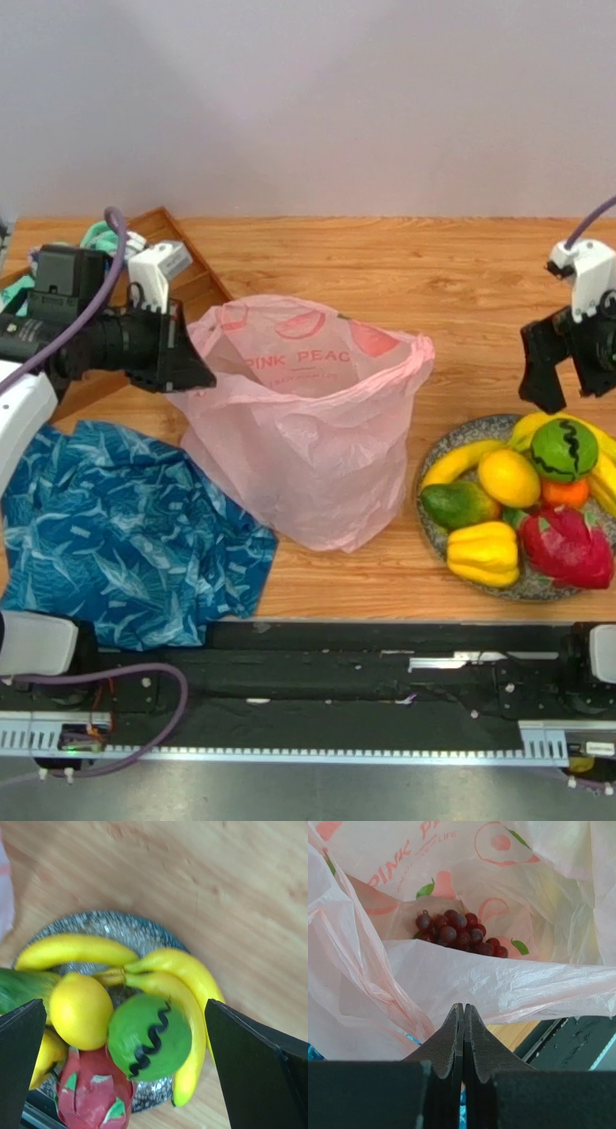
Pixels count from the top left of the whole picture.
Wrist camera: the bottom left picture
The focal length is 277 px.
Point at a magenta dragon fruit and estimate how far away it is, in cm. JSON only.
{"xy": [90, 1090], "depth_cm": 29.0}
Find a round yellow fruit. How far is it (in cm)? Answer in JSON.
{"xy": [81, 1010], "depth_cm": 27.2}
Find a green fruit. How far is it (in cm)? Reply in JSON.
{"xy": [144, 1039], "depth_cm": 23.0}
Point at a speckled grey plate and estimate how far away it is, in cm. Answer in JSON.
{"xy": [112, 923], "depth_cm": 34.8}
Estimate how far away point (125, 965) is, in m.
0.328
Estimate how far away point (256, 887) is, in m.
0.350
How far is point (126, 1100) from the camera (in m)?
0.302
